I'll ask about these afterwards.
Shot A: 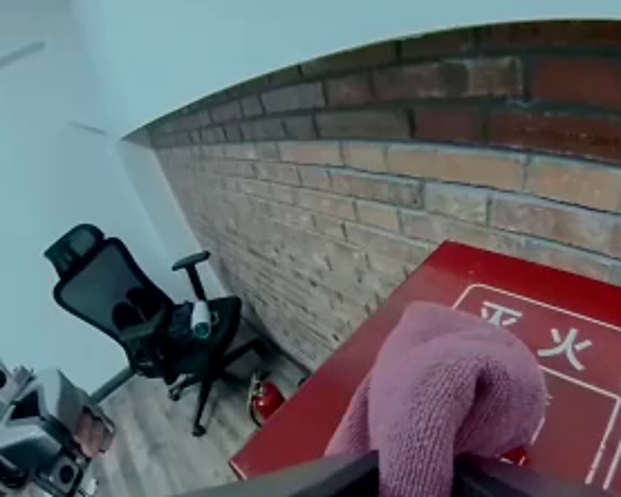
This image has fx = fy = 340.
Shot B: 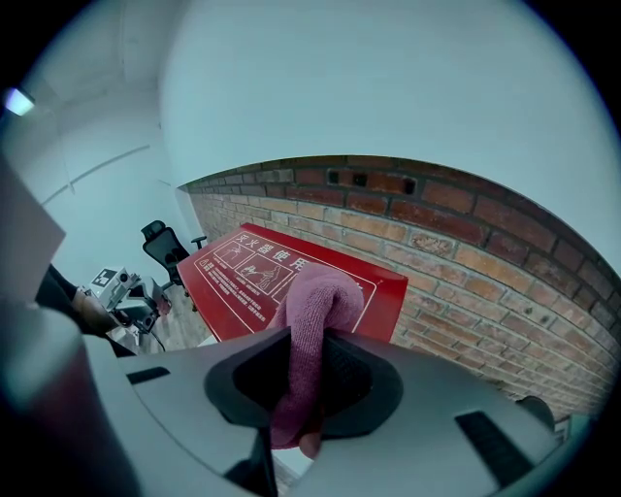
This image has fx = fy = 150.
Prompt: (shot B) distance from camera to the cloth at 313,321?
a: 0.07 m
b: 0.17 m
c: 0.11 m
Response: a

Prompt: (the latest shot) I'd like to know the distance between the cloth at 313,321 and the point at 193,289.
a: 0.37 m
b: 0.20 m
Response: b

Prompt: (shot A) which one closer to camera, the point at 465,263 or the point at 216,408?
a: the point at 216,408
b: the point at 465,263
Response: b

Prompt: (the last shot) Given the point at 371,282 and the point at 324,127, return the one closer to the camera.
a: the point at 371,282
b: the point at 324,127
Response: a

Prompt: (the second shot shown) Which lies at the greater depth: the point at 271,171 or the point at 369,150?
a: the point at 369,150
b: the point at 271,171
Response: b

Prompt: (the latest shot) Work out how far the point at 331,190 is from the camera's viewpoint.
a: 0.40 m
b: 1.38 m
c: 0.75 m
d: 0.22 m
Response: a

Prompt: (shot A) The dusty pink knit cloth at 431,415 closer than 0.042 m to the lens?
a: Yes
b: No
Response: b

